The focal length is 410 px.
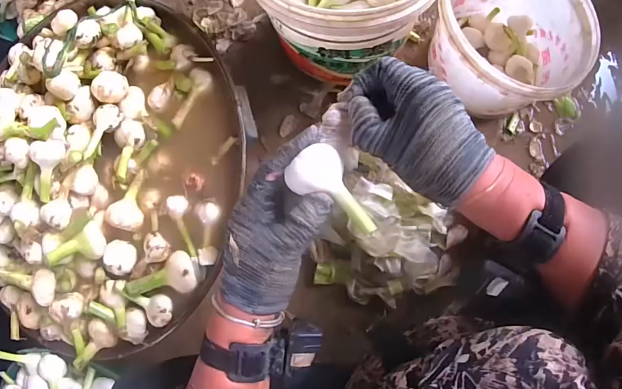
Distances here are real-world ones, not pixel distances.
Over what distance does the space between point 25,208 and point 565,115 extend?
0.98 meters

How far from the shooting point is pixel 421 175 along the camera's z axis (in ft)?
0.91

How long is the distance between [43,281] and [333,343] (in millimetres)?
527

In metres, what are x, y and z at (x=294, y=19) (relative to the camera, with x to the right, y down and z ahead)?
(-0.020, -0.216, 0.466)

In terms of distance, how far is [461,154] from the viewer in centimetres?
26.7

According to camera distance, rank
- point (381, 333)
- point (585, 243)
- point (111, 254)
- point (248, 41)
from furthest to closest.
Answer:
point (248, 41)
point (111, 254)
point (381, 333)
point (585, 243)

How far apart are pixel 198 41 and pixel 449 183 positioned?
0.46 metres

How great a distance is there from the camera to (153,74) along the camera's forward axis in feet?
1.95

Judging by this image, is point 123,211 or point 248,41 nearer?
point 123,211

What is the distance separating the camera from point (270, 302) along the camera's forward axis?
0.31 m

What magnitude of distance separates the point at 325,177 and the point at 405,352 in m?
0.21

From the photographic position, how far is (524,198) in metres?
0.26

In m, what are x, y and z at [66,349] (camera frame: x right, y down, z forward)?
(-0.436, 0.277, 0.585)

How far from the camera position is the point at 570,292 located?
10.73 inches

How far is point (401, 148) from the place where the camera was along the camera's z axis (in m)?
0.28

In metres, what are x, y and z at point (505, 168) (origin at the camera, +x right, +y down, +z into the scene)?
(0.145, -0.020, 0.278)

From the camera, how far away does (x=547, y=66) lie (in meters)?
0.64

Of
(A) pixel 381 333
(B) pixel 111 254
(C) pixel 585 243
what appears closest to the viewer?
(C) pixel 585 243

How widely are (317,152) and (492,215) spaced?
13.6cm

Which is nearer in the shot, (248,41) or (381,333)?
(381,333)

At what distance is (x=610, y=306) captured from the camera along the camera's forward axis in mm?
248

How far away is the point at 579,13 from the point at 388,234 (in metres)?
0.50

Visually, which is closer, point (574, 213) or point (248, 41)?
point (574, 213)
